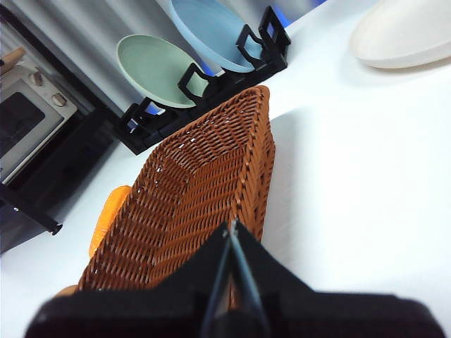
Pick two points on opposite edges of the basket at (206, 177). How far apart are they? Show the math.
Physical span ≈ 22.8 cm
Opposite edges: (87, 266), (274, 151)
Apparent span = √((274 − 87)² + (266 − 151)²) = 220 px
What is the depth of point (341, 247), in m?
0.235
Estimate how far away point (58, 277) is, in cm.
52.0
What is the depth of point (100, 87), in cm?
91.2
